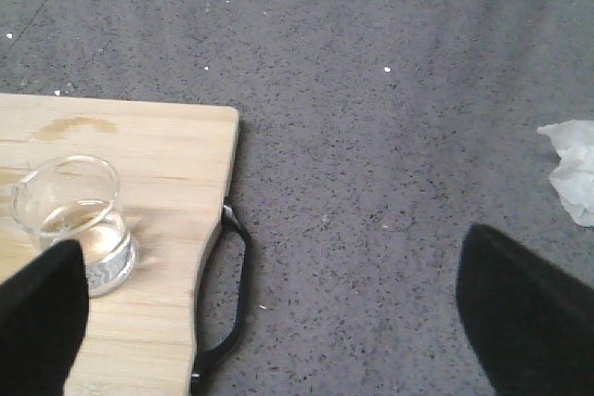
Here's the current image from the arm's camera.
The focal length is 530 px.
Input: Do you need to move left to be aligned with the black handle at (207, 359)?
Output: Yep.
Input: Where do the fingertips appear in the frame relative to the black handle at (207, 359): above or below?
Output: In the frame, the fingertips are above the black handle at (207, 359).
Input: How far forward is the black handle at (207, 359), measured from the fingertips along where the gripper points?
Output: Looks like 10.5 cm.
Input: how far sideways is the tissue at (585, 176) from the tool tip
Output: Should be 20.1 cm right.
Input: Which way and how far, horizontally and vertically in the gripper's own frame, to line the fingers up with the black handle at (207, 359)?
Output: The gripper should go 3.2 cm left and 12.6 cm down.
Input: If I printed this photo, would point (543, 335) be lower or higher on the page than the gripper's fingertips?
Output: Point (543, 335) is lower in the photo.
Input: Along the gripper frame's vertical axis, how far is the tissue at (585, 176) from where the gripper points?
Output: The TCP, moving up or down in the end effector's frame to center on the tissue at (585, 176), needs to go 7.9 cm down.
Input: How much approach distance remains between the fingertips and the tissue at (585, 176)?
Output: Estimated 20.8 cm.
